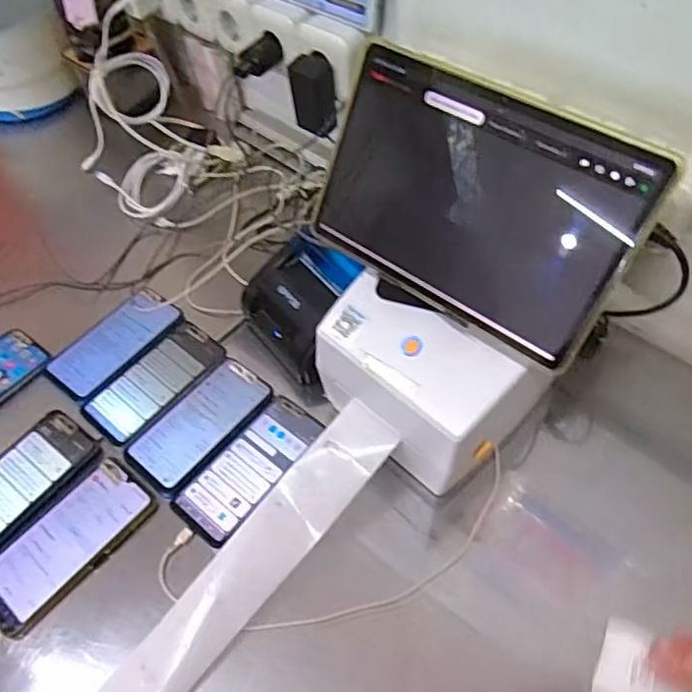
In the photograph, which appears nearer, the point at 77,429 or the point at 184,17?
the point at 77,429

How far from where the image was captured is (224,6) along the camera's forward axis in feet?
2.556

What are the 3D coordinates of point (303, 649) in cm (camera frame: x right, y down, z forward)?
(-3.8, 26.6, 52.4)

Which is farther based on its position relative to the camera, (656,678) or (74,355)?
(74,355)

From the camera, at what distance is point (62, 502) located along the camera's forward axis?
0.598 meters

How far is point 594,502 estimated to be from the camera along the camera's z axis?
3.419 ft

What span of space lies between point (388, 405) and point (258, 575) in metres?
0.193

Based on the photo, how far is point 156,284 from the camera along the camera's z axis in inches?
30.17

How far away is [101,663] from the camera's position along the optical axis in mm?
535

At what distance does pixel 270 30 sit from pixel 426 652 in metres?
0.708

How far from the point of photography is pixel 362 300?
0.548 m

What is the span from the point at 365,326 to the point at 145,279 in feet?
1.202

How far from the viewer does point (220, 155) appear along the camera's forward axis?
2.955 feet

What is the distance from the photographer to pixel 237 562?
541mm

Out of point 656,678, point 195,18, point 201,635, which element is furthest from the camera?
point 195,18

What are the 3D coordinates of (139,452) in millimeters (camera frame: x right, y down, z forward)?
(-219, 113, 632)

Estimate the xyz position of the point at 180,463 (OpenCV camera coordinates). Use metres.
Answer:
(-0.171, 0.121, 0.617)

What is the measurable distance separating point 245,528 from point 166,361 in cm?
23.7

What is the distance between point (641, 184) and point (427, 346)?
0.657ft

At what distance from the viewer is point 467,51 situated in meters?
0.655

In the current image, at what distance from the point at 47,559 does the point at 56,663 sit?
0.296 ft

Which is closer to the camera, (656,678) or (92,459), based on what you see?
(656,678)

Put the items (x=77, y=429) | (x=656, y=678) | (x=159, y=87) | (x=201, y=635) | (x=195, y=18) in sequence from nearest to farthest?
(x=656, y=678) → (x=201, y=635) → (x=77, y=429) → (x=195, y=18) → (x=159, y=87)
